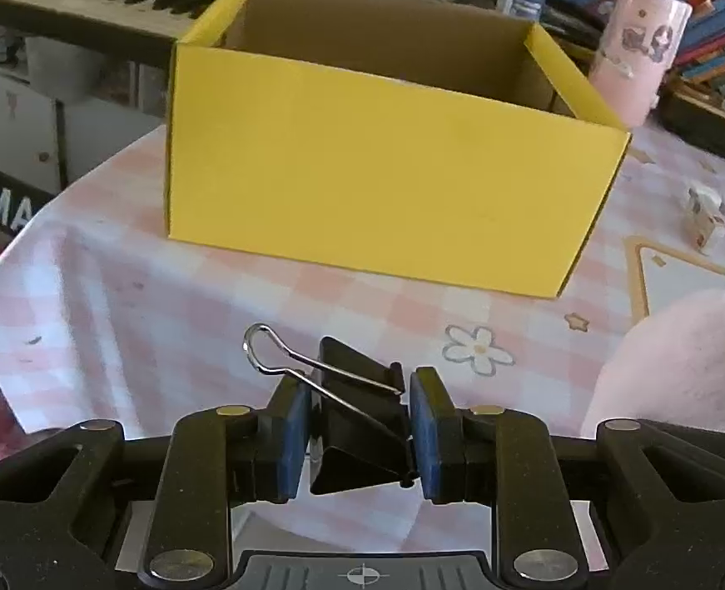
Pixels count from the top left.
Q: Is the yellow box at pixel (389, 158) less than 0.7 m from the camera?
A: Yep
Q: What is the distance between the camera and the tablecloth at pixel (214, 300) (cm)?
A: 32.2 cm
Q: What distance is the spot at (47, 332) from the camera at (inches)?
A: 15.4 in
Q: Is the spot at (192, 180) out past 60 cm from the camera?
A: Nope
